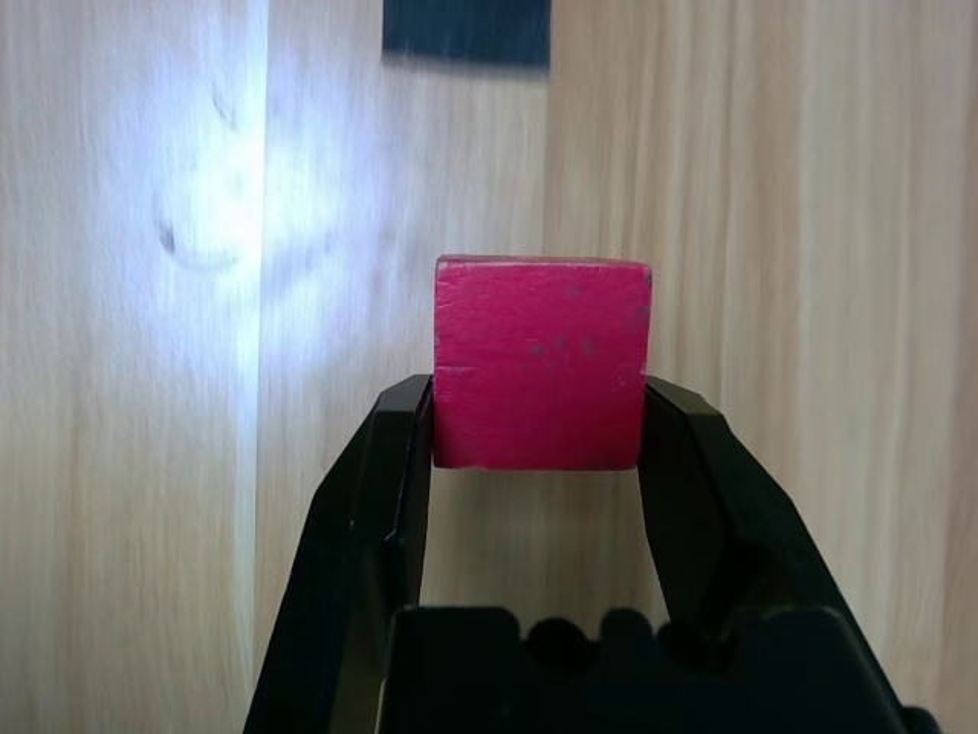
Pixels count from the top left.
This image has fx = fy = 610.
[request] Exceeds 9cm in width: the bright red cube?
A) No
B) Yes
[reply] A
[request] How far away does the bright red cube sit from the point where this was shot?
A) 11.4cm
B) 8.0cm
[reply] A
